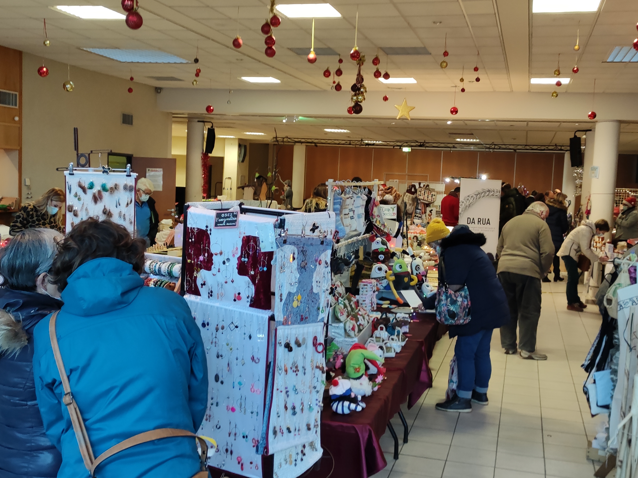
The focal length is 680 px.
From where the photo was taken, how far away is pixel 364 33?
786 centimetres

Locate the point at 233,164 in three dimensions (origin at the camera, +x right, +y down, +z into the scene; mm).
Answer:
(-3052, -2660, 24442)

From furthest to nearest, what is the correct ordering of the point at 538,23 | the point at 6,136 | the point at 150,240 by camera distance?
the point at 6,136 > the point at 150,240 > the point at 538,23

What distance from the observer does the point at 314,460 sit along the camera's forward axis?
2.79 metres

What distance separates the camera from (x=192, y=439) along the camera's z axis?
76.1 inches

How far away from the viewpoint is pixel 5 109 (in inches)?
391

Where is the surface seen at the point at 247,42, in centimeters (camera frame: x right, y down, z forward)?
(-90, -248, 862)

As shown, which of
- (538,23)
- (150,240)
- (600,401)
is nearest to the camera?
(600,401)

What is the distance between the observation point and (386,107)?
13.2m

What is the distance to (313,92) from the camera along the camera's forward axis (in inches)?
520

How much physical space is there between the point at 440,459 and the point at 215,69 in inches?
329

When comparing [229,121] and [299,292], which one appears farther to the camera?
[229,121]

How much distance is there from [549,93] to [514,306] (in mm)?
6663

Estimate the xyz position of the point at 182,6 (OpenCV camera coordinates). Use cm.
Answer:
(-138, -236, 691)

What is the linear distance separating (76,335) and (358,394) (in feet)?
5.89

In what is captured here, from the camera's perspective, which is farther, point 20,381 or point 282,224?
point 282,224

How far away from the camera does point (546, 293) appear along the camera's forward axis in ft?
34.9

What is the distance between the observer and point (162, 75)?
12.1m

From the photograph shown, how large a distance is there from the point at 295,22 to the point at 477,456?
502 centimetres

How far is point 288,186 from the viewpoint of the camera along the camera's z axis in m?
18.3

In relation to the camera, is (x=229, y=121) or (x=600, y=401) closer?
(x=600, y=401)

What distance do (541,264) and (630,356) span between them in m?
3.19

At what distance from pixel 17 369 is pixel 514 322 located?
5.49 meters
